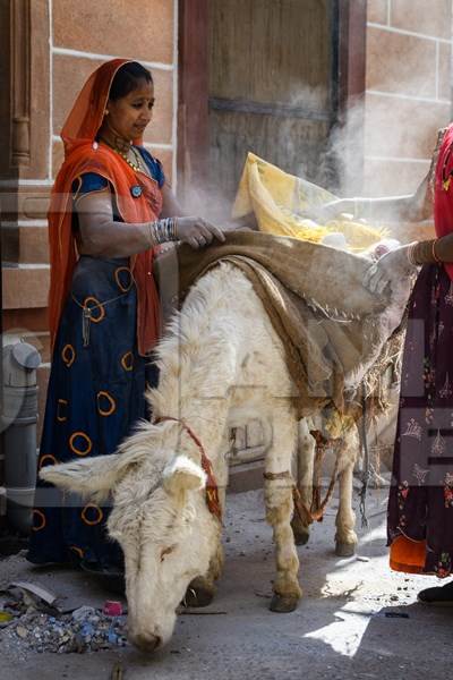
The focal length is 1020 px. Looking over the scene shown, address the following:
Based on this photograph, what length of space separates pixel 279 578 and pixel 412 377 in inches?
43.3

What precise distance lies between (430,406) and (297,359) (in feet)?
2.03

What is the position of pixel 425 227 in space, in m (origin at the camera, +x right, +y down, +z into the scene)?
(1.44, -0.82, 7.41)

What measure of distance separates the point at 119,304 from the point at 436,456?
1.64 m

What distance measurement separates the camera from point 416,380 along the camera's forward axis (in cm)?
452

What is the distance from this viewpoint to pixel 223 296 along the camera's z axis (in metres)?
4.47

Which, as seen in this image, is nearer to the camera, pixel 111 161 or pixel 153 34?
pixel 111 161

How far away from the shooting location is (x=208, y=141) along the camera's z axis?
21.6 ft

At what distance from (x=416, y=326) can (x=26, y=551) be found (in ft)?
8.07

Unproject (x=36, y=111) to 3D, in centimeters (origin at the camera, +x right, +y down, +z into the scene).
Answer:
(-103, -124, 557)

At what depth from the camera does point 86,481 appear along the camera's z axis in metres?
4.00

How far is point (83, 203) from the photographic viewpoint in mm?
4680

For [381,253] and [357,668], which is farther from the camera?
[381,253]

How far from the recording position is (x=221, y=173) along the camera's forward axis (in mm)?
6738

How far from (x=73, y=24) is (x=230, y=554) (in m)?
3.06

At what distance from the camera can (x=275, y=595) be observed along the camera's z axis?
4695 mm

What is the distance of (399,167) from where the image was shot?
25.6 ft

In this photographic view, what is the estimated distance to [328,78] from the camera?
7375mm

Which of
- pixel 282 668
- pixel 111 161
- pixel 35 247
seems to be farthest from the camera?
pixel 35 247

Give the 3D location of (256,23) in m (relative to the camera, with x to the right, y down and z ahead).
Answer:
(0.20, -2.13, 6.90)

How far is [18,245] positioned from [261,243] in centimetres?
159

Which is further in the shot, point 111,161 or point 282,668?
point 111,161

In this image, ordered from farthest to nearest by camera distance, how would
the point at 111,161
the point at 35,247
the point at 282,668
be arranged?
the point at 35,247 > the point at 111,161 > the point at 282,668
